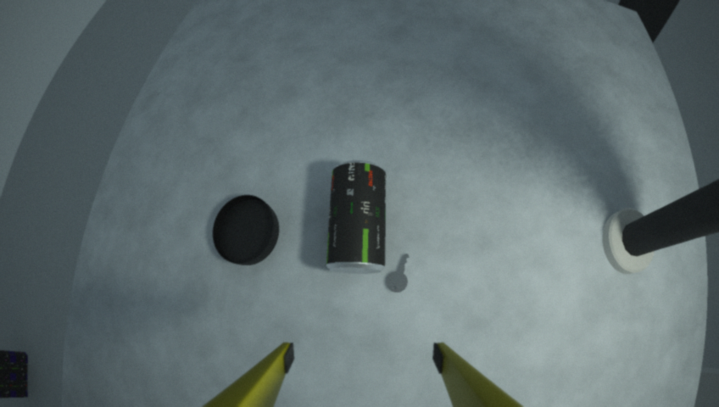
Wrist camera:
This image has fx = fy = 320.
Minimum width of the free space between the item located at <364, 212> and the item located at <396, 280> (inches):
0.5
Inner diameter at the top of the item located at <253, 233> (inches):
3.7
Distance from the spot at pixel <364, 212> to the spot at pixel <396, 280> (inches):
3.7
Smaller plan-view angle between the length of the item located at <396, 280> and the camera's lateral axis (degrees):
85
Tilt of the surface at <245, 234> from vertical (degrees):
90
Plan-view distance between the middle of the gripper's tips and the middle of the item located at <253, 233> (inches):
9.0
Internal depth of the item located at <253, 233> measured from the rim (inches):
0.6
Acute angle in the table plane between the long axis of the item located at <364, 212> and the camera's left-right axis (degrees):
88
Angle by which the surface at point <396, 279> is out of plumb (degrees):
90
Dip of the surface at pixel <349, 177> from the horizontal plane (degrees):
9
